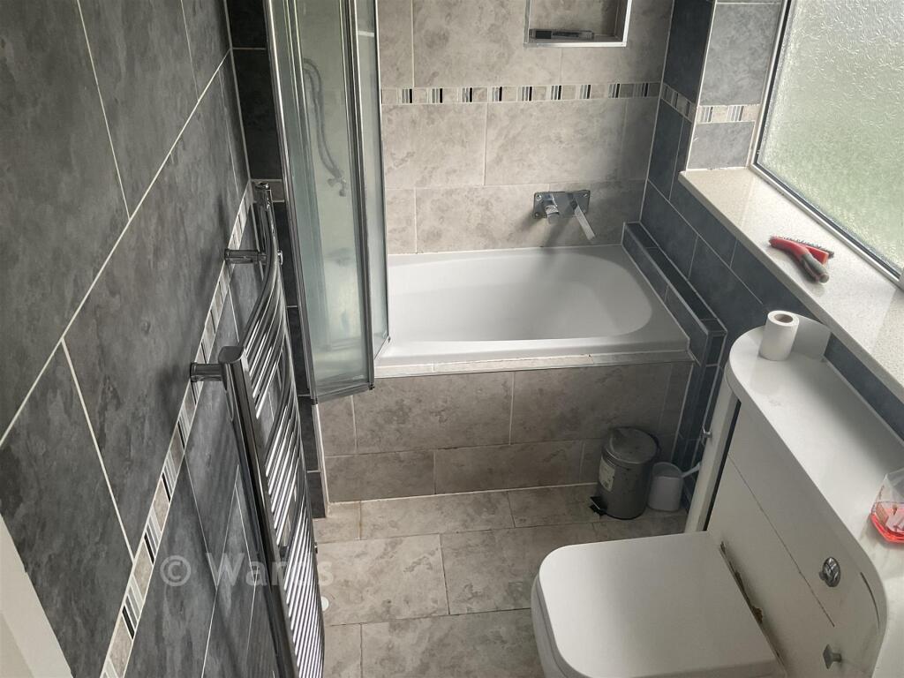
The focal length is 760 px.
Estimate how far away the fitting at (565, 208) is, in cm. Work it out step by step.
Endpoints: (532, 211), (588, 210)
True size ≈ 20.6 cm
Size in pixels = sqrt((588 - 532)^2 + (211 - 210)^2) = 56 px
Depth = focal length * true size / size in pixels = 760 * 20.6 / 56 = 279.6 cm
